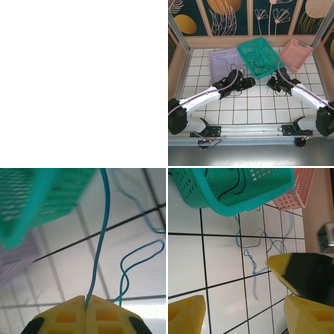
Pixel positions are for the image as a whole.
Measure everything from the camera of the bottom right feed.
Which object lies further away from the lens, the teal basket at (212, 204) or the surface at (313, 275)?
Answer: The surface at (313, 275).
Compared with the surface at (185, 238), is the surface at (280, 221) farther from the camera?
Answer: Yes.
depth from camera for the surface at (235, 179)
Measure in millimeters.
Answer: Roughly 323 millimetres.
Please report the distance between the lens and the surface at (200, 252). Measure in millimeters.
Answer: Roughly 247 millimetres.
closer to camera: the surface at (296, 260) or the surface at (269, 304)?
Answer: The surface at (296, 260).
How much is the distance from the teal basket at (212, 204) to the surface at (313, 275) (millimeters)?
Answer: Roughly 150 millimetres.
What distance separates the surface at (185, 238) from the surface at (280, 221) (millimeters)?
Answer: Roughly 332 millimetres.
